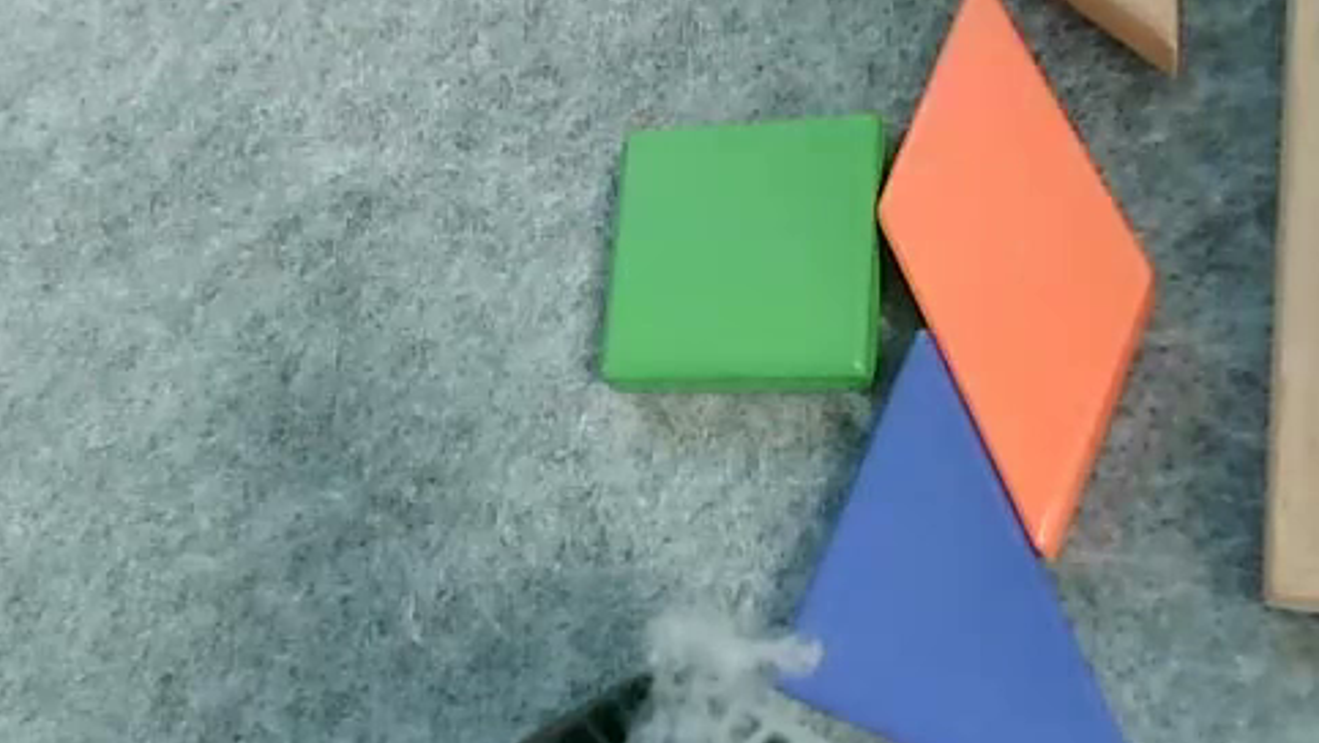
Hey, how wide's the green square? No need to be exact. Use a full sentence.
From the image, the width of the green square is estimated at 4 cm.

If I drew a straight line from the orange parallelogram near (1019, 288) to the dark blue triangle near (951, 640), how long would it be? No need to be exact. Use a full sentence.
The estimated distance from the dark blue triangle to the orange parallelogram is 4 cm.

From this vantage point, how far off is the green square? No need to be exact. Use a full sentence.
Seen from the camera, the green square lies at a depth of 16 cm.

